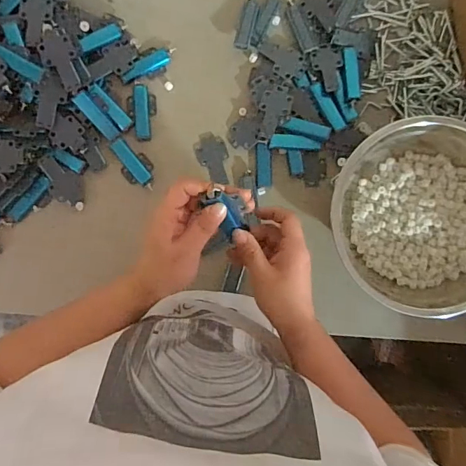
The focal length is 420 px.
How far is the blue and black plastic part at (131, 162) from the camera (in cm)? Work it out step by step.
Edges: (112, 141), (149, 185)
Real span ≈ 8.3 cm
Span in pixels = √((149 − 112)² + (185 − 141)²) = 57 px
Distance from the camera = focal length × real span / span in pixels = 420 × 8.3 / 57 = 61.2 cm
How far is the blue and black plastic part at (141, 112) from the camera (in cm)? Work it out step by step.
Edges: (140, 83), (146, 141)
Real span ≈ 8.4 cm
Span in pixels = √((146 − 140)² + (141 − 83)²) = 58 px
Distance from the camera = focal length × real span / span in pixels = 420 × 8.4 / 58 = 60.8 cm
